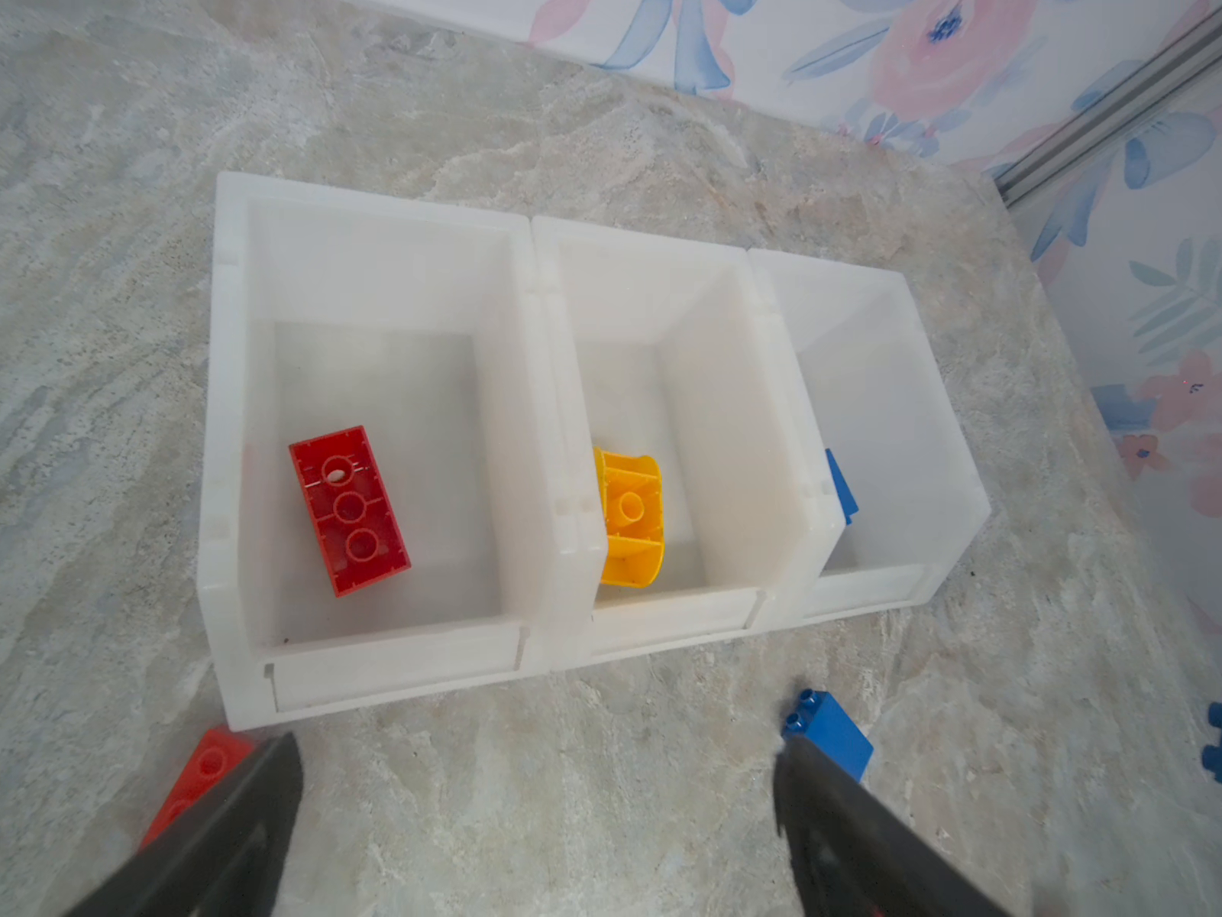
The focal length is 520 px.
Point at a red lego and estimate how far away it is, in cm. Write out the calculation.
Position in the image: (357, 529)
Edges: (326, 434), (374, 582)
Span in the image = √((374 − 326)² + (582 − 434)²) = 156 px
Physical span ≈ 6.4 cm
Depth = focal length × physical span ÷ span in the image = 520 × 6.4 ÷ 156 = 21.3 cm
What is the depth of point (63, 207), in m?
0.241
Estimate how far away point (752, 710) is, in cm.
28.0
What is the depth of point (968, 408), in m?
0.431
